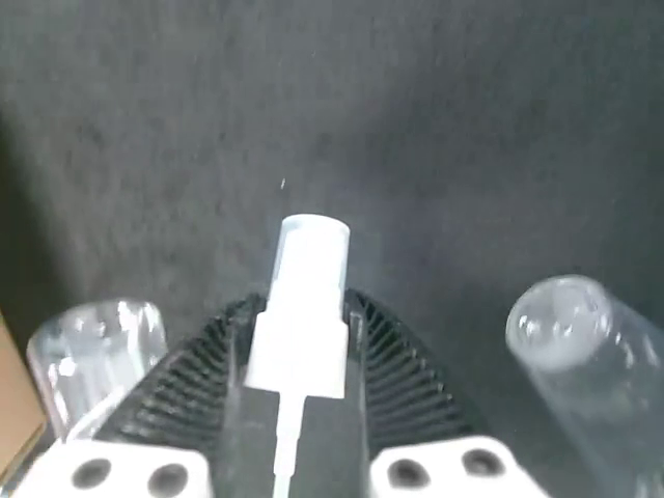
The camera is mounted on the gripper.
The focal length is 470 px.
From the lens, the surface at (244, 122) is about 16 cm away.
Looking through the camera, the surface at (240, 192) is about 16 cm away.
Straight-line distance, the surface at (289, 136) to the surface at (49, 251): 10 cm.
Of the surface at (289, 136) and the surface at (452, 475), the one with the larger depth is the surface at (289, 136).
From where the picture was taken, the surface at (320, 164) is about 16 cm away.
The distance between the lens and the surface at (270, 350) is 11 cm.
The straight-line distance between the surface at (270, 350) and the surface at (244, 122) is 8 cm.
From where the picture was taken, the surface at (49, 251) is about 18 cm away.
